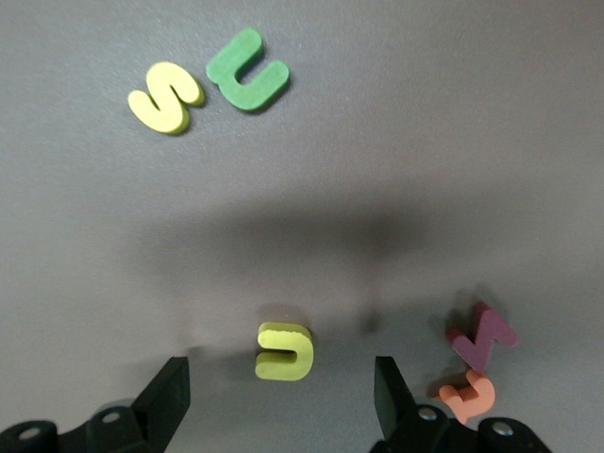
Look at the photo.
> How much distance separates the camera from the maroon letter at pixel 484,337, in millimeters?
It's 154 mm away.
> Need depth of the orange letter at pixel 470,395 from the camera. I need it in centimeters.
The depth is 16.2 cm.
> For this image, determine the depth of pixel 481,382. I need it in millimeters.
The camera is 160 mm from pixel 481,382.
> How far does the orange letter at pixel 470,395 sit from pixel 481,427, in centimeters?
Best guess: 7.0 cm.
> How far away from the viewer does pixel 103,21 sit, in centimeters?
That's 13.1 cm.
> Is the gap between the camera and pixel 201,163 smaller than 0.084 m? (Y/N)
N.
